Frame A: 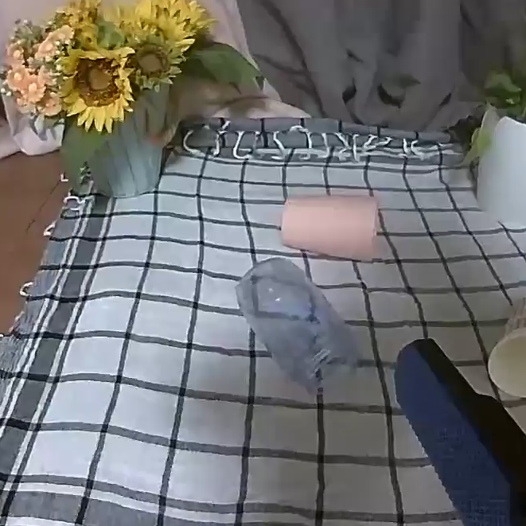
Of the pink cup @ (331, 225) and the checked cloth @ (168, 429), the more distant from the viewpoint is the pink cup.
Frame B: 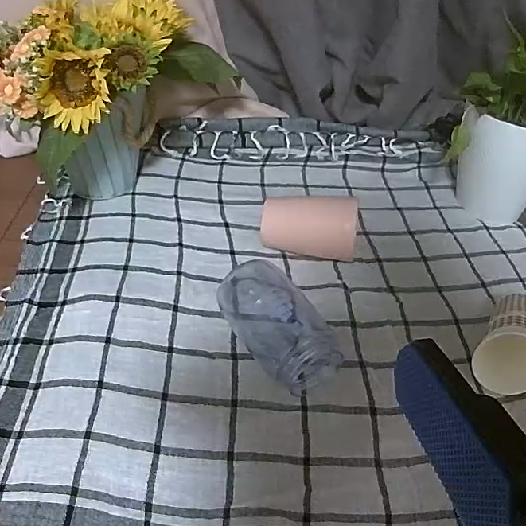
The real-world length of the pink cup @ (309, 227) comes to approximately 109 millimetres.
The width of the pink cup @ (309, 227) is 67 millimetres.
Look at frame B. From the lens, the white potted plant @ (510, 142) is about 509 millimetres away.
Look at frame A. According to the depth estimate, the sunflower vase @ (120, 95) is 506 millimetres from the camera.
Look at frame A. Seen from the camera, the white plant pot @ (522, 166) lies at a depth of 518 millimetres.
